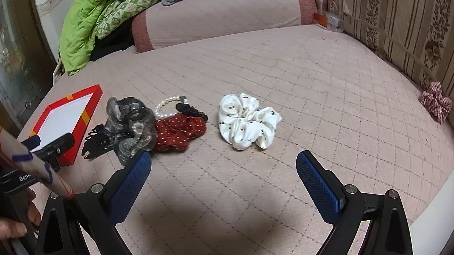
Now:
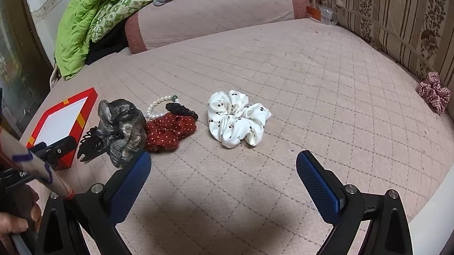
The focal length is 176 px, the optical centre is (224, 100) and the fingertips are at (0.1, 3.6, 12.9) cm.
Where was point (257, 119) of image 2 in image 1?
[268, 123]
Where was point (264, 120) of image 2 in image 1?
[275, 124]
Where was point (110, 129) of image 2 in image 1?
[118, 128]
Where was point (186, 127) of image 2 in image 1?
[197, 129]
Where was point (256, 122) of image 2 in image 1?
[268, 126]
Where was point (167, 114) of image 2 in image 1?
[177, 114]
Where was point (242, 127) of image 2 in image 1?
[253, 130]
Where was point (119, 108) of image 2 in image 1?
[128, 106]
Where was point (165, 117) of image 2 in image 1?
[175, 117]
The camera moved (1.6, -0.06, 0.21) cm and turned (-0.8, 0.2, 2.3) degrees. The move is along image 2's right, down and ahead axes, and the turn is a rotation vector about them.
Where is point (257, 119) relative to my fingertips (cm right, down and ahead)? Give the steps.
Match in image 1: (268, 123)
Lens distortion: too large to triangulate
Depth by eye ≈ 22.7 cm
Right of the camera ≈ 4.4 cm
Down from the camera ≈ 2.6 cm
From the fingertips = (right, down, depth) - fingertips = (4.4, 2.6, 22.7) - (0.1, 3.6, 12.9) = (4.3, -1.0, 9.8) cm
Would the fingertips close on that exact spot? no
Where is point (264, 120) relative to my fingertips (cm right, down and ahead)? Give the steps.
Match in image 1: (275, 124)
Lens distortion: too large to triangulate
Depth by eye ≈ 22.5 cm
Right of the camera ≈ 5.2 cm
Down from the camera ≈ 2.7 cm
From the fingertips = (right, down, depth) - fingertips = (5.2, 2.7, 22.5) - (0.1, 3.6, 12.9) = (5.1, -0.9, 9.6) cm
Would the fingertips close on that exact spot? no
